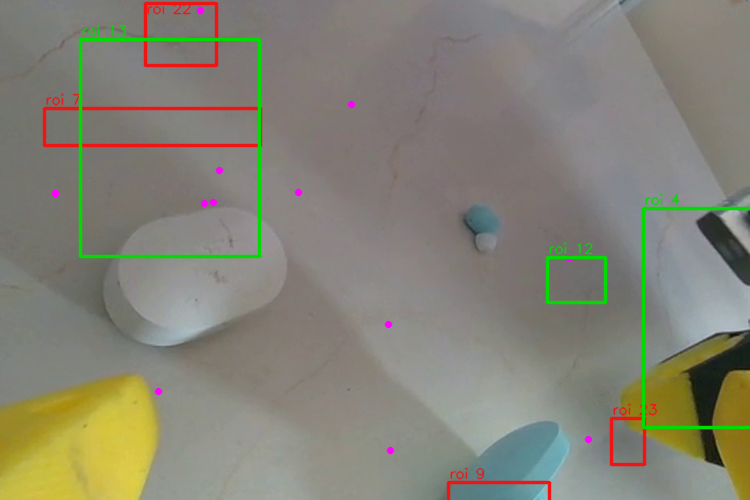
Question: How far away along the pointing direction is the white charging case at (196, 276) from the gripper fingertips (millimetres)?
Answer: 81

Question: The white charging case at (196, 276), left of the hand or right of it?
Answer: left

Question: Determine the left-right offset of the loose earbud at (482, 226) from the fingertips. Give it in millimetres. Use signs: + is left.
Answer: -30

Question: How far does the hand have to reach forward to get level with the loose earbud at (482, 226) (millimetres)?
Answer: 215

